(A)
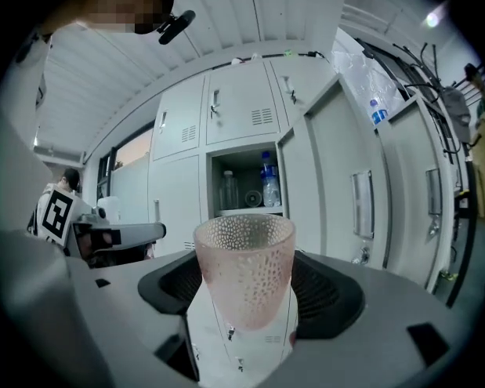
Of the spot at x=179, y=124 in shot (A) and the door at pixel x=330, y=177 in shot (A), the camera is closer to the door at pixel x=330, y=177 in shot (A).
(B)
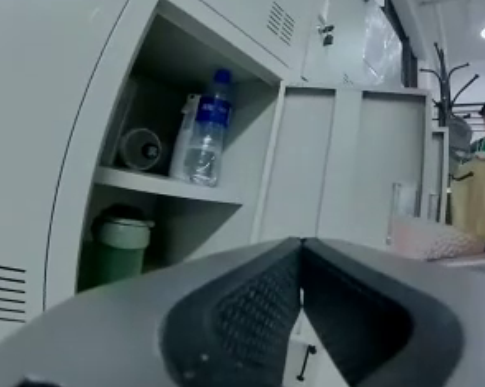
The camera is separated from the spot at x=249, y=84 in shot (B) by 18.6in.
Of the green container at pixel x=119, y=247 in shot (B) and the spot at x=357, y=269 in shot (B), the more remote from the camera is the green container at pixel x=119, y=247 in shot (B).
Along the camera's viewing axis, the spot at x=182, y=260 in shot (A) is 2.6in out.
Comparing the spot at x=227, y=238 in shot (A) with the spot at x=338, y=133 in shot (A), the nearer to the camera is the spot at x=227, y=238 in shot (A).
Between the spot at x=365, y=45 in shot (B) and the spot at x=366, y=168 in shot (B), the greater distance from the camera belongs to the spot at x=365, y=45 in shot (B).
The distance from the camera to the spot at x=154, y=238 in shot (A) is 5.6in.
